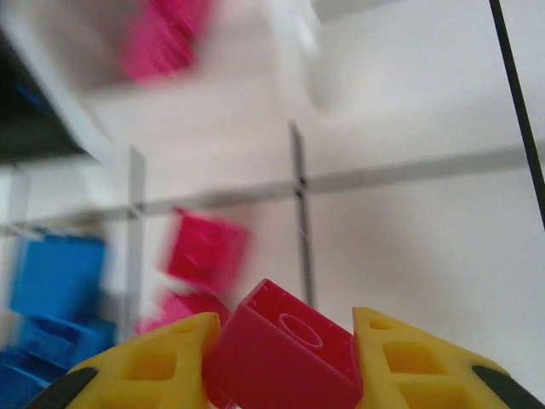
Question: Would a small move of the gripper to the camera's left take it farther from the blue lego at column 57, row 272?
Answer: no

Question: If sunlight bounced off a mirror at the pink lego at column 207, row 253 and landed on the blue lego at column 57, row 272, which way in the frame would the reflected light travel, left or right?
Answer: left

